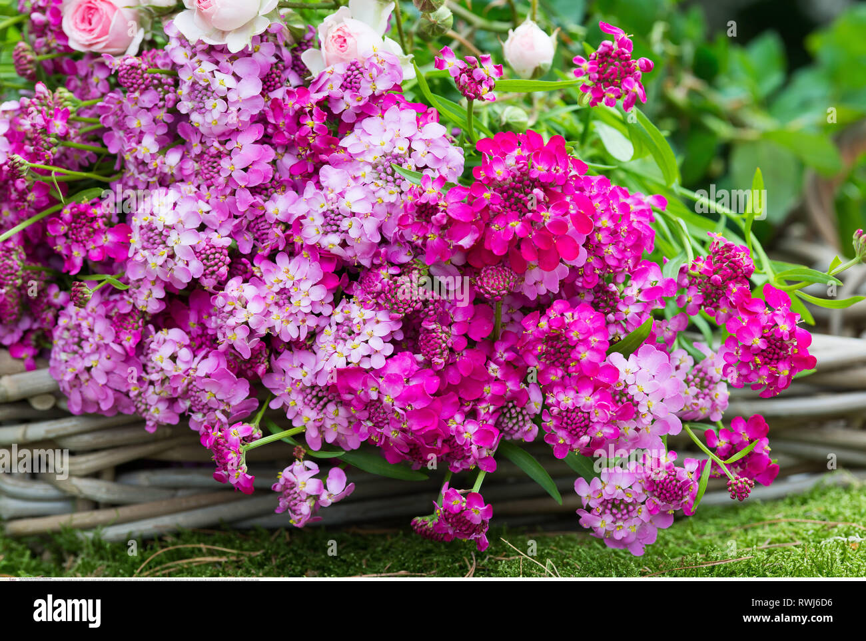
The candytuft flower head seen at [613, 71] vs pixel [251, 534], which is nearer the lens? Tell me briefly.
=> Should be the candytuft flower head seen at [613, 71].
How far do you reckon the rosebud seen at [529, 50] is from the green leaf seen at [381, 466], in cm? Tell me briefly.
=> I get 17.1 cm.
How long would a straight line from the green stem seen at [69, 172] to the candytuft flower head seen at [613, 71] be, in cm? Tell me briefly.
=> My estimate is 21.0 cm.
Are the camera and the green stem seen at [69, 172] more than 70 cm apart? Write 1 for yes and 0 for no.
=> 0
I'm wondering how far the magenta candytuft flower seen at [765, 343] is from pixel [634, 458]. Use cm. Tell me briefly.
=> Estimated: 6.2 cm.
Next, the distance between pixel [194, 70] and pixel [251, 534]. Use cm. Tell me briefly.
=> 19.5 cm
